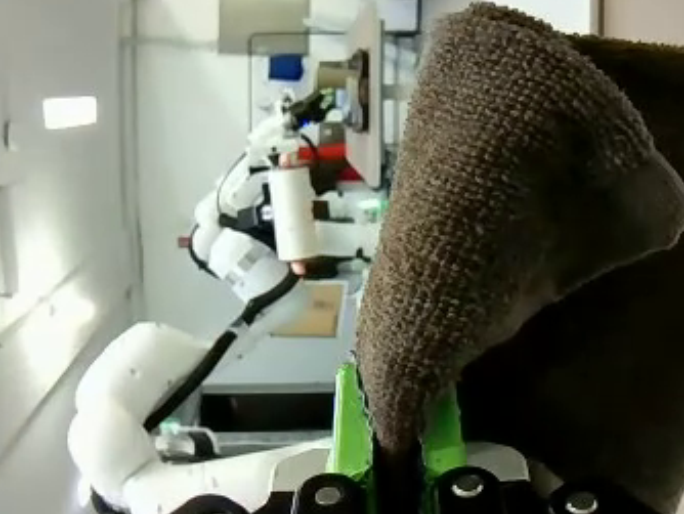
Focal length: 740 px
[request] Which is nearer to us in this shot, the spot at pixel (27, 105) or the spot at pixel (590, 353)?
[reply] The spot at pixel (590, 353).
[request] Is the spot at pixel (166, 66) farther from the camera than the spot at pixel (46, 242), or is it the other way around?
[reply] The spot at pixel (166, 66).
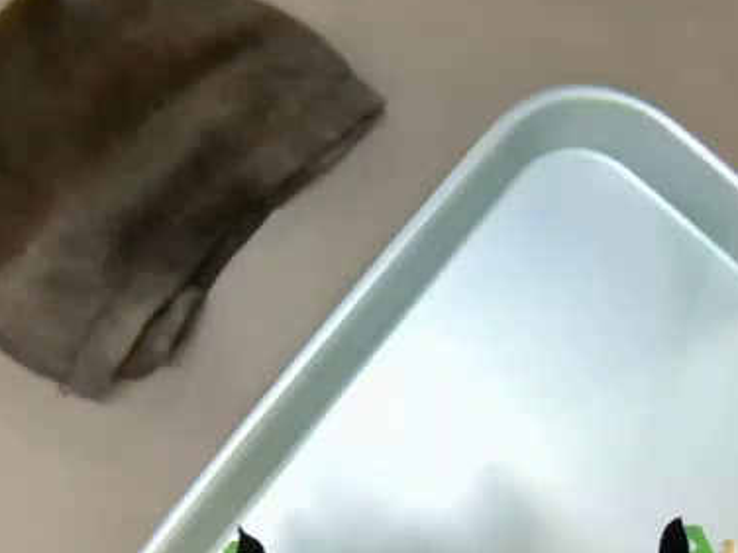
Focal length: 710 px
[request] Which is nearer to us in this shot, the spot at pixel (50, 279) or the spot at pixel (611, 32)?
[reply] The spot at pixel (50, 279).
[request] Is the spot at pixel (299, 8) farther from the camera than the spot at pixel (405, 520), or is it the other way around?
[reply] The spot at pixel (299, 8).
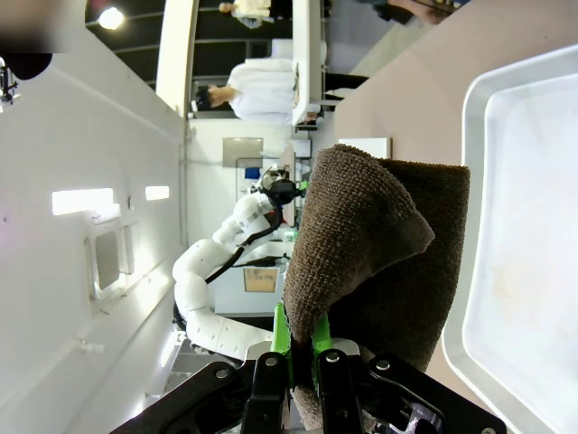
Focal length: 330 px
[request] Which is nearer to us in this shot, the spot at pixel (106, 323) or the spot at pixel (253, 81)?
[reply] The spot at pixel (253, 81).
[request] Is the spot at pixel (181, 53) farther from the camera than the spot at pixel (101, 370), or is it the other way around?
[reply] The spot at pixel (181, 53).
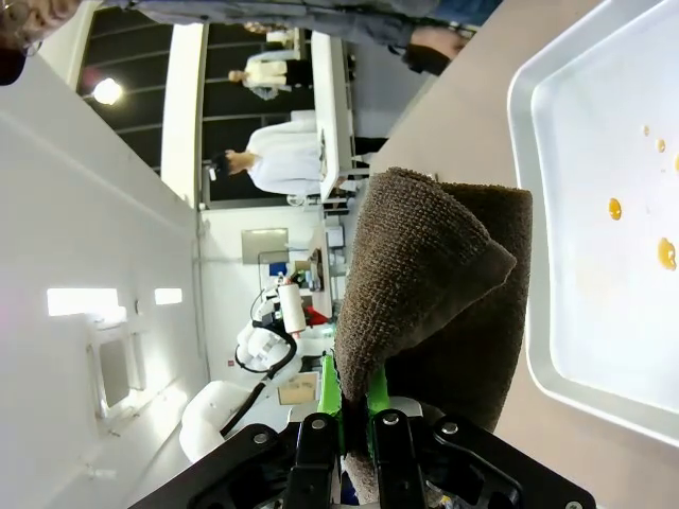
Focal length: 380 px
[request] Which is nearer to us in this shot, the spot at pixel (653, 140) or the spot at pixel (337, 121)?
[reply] The spot at pixel (653, 140).
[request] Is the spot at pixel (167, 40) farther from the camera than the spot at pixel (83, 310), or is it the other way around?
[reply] The spot at pixel (167, 40).
